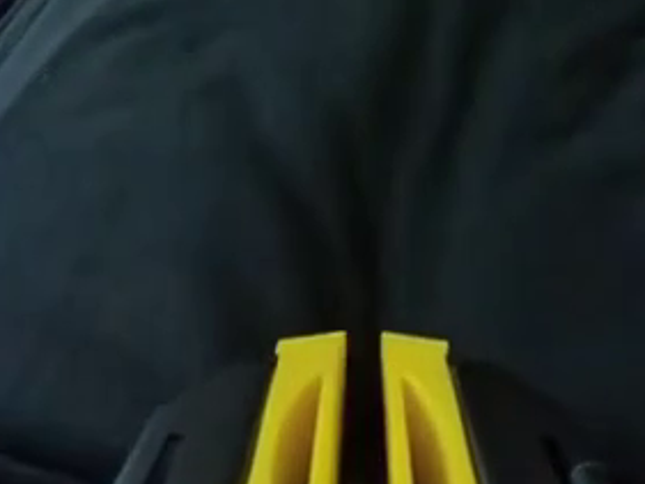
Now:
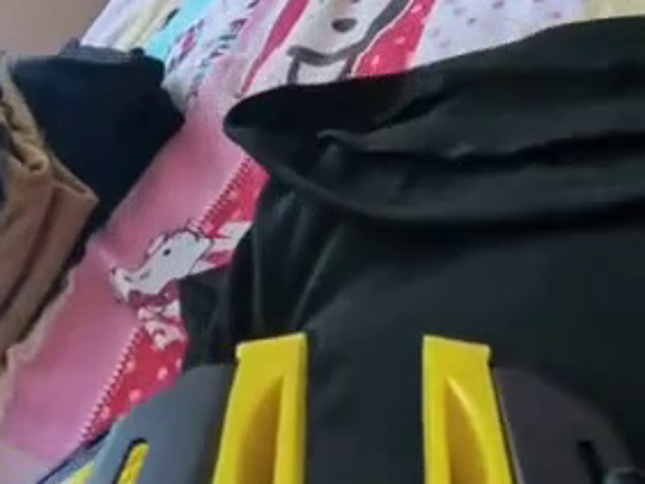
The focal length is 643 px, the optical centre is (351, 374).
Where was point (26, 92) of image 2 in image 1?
out of view
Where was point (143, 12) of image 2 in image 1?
out of view
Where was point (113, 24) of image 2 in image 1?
out of view
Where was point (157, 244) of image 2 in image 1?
out of view
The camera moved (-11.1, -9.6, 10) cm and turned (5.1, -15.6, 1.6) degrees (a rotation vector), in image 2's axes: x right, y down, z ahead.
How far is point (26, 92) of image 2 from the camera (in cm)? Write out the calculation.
Same point in image 1: out of view, so can't triangulate
Depth ≈ 45.6 cm
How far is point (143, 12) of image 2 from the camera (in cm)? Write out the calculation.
Same point in image 1: out of view, so can't triangulate
Depth ≈ 69.9 cm
